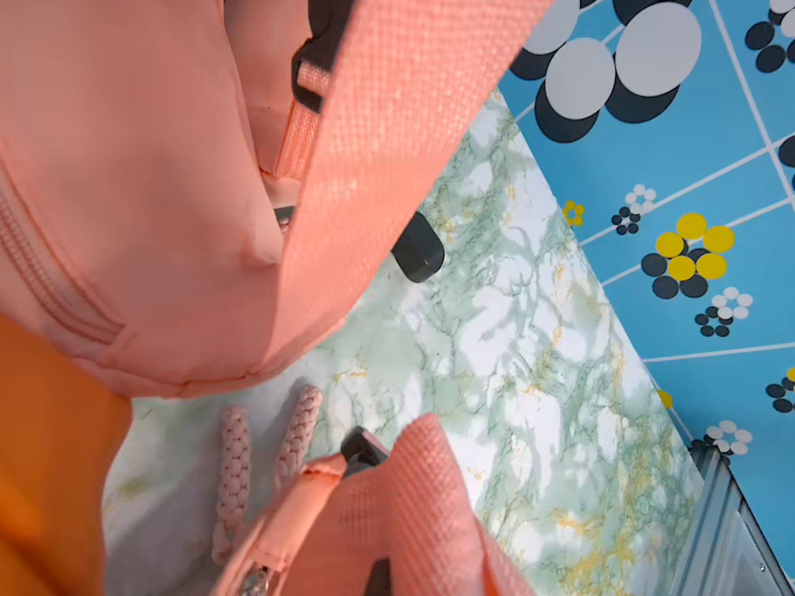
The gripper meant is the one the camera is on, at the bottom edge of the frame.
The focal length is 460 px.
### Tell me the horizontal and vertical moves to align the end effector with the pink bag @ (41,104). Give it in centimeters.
10.3 cm to the left / 8.1 cm up.

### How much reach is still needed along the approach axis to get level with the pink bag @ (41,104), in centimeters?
Approximately 8.6 cm.

